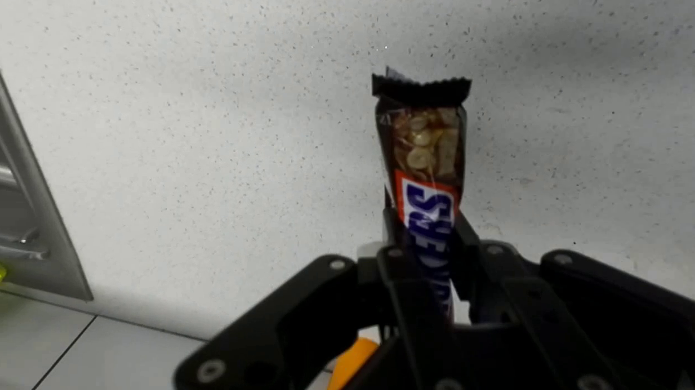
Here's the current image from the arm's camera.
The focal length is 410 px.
[request] By how much does the camera's distance to the surface at (305, 226) exceed its distance to the surface at (363, 87)? Roughly is fine.
[reply] 108 millimetres
[request] How far away does the chocolate bar near (422, 144) sit from the point where this was shot? Roughly is fine.
[reply] 142 millimetres
[request] What is the true 3D distance from the surface at (363, 87) to the chocolate bar near (422, 144)? Roughly is fine.
[reply] 223 millimetres
[request] In this picture, how far from the camera is the surface at (26, 123)? Roughly is fine.
[reply] 458 millimetres
[request] Quick one: depth of the surface at (605, 123)? Roughly is fine.
[reply] 330 millimetres
[request] Report the depth value at the surface at (274, 255). Roughly is fine.
[reply] 496 millimetres
